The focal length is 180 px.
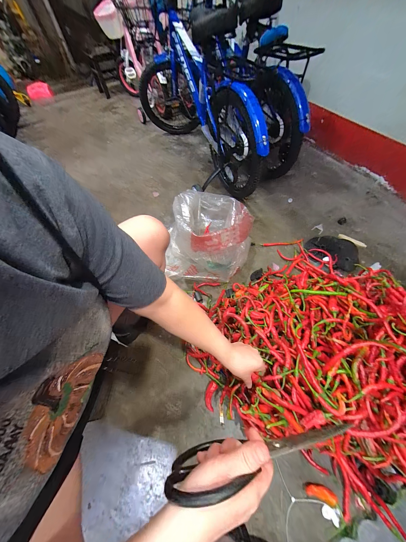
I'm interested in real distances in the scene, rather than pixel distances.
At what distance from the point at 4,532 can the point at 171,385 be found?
19.47 inches

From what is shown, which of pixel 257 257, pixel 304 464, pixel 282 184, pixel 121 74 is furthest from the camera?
pixel 121 74

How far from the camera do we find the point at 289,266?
78.5 centimetres

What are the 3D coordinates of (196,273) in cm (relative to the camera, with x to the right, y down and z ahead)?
(-2.5, 0.9, 76.1)

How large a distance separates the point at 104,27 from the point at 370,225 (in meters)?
2.099

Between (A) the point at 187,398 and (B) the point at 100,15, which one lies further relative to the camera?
(B) the point at 100,15

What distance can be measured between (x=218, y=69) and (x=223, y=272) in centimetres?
72.5

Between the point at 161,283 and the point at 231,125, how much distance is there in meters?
0.966

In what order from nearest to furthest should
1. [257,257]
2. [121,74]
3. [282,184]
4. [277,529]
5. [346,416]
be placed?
1. [346,416]
2. [277,529]
3. [257,257]
4. [282,184]
5. [121,74]

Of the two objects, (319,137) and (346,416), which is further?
(319,137)

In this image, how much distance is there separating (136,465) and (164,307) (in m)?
0.544

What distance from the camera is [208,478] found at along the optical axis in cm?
18.2

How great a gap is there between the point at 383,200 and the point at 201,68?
1072 millimetres

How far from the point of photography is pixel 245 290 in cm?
72.0

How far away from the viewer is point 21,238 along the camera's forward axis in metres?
0.126

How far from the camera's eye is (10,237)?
12.2 centimetres

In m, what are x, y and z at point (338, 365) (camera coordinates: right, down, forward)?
(0.312, 0.216, 0.424)

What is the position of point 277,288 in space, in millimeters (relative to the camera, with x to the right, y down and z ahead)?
(252, 60, 624)

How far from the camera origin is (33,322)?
13.5 cm

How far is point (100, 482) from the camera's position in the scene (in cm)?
50.2

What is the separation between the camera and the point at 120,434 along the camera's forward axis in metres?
0.551

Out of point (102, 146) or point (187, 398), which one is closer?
point (187, 398)

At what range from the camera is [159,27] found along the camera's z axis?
1.093m
